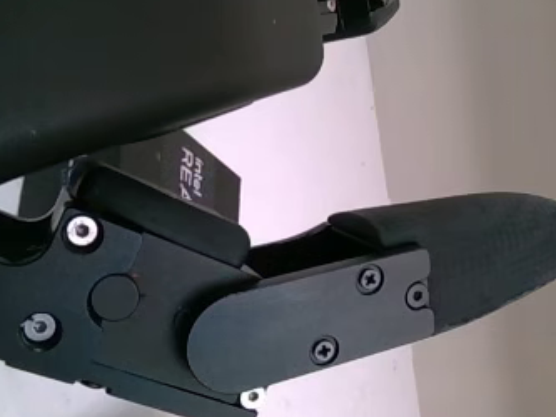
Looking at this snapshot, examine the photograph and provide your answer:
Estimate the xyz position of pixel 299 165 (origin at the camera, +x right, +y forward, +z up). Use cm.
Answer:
(1.4, 41.8, 2.7)

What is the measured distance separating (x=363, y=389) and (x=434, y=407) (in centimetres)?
16.4

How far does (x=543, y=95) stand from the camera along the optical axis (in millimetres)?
519

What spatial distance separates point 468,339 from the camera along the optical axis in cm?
59.3

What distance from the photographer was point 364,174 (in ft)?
1.772

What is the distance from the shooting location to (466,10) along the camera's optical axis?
1.736 feet

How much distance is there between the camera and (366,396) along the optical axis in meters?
0.498

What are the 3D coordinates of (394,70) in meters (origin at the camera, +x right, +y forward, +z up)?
(0.100, 0.563, 0.118)

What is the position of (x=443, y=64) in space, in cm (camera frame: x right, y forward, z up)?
(13.7, 54.6, 11.9)

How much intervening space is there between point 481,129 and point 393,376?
0.732 ft

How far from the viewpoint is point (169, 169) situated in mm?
202

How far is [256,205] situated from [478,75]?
272 mm

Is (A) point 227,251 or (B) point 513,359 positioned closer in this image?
(A) point 227,251

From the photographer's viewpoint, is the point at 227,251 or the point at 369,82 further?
the point at 369,82

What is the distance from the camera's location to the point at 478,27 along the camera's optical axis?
52.8 cm

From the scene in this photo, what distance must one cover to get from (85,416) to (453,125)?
0.419 m

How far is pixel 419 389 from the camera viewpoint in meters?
0.623

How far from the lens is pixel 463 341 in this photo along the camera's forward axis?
0.594m

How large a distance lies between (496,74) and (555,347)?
0.779 ft

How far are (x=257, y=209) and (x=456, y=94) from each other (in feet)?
0.866
